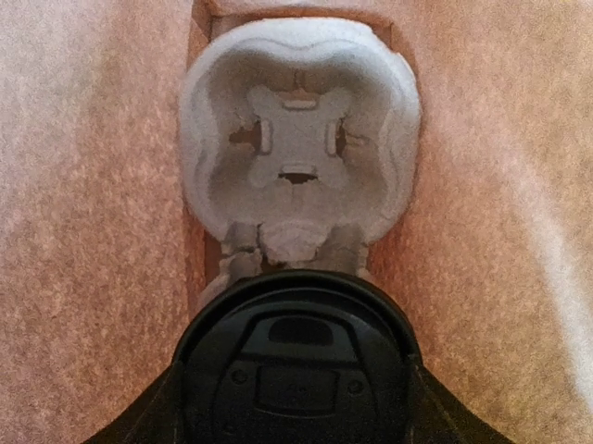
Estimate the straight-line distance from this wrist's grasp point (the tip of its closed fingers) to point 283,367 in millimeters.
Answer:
13

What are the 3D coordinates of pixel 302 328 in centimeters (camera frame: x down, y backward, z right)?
(3.2, -9.0, 0.4)

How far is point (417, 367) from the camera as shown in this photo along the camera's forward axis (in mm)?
82

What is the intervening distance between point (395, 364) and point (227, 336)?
50 millimetres

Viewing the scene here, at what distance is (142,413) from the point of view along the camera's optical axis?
6.2cm

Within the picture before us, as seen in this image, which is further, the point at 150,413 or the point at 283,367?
the point at 283,367

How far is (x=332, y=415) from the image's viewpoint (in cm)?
7.8

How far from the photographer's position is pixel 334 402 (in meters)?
0.079

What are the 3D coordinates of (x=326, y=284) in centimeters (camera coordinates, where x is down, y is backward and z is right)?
(2.1, -10.0, 1.2)

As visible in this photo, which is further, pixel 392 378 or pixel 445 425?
pixel 392 378

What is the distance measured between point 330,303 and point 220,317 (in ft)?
0.114

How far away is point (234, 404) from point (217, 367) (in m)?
0.012

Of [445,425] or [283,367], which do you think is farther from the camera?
[283,367]

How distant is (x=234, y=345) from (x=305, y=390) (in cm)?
2.4

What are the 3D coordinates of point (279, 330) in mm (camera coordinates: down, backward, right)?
(33, -91, -3)

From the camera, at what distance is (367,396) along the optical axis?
0.256ft

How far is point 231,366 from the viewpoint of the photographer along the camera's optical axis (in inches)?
3.34

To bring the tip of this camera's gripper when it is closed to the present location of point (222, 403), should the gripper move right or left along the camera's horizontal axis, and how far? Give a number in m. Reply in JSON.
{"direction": "left", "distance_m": 0.020}

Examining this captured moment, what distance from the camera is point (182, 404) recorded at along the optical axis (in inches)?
3.01

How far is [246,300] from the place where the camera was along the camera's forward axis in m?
0.097

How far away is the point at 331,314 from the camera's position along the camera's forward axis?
0.297 feet

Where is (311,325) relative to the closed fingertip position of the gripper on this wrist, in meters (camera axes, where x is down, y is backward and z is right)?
(-0.021, 0.003, 0.006)
